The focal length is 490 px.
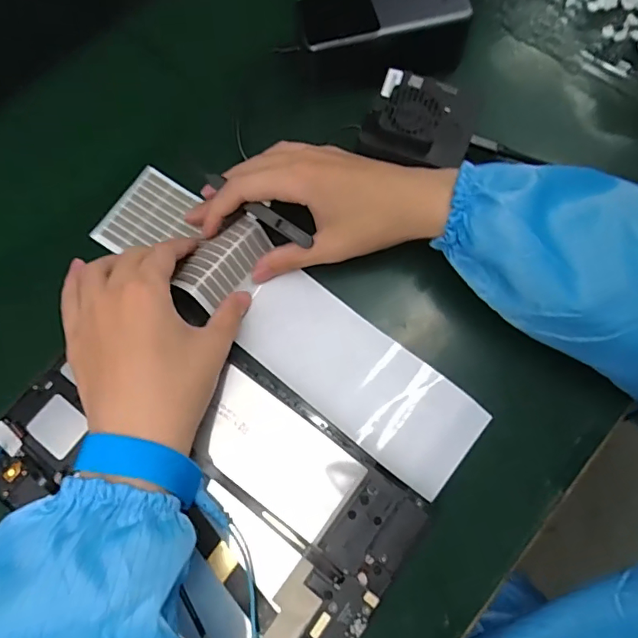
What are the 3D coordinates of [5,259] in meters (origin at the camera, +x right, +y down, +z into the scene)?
(-0.237, -0.045, 0.368)

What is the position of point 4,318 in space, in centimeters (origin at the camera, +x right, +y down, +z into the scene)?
(-23.2, 0.0, 35.9)

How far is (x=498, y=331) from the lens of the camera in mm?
317

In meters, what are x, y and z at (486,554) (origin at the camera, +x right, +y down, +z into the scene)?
(0.100, 0.141, 0.291)

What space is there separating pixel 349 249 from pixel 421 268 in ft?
0.17

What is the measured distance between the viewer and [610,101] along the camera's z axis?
0.40 meters

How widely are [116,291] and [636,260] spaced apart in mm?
293

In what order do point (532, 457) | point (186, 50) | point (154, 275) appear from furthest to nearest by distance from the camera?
point (186, 50) > point (532, 457) > point (154, 275)

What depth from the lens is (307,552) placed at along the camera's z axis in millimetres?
269

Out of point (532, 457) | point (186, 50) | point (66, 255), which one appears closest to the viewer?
point (532, 457)

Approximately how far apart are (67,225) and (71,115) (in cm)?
9.7

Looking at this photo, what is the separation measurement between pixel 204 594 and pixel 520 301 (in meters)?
0.25

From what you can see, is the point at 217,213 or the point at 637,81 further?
the point at 637,81

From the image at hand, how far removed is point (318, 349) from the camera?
0.32 m

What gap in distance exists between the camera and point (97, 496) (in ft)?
0.75

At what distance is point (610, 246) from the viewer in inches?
10.97

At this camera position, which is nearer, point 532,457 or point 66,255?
point 532,457

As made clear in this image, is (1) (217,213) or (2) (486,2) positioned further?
(2) (486,2)

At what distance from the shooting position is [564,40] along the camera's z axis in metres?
0.40

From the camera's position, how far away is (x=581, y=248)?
0.914 feet

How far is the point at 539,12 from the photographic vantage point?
1.347 ft

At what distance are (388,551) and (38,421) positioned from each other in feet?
0.73

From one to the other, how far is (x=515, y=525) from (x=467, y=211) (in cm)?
19.1
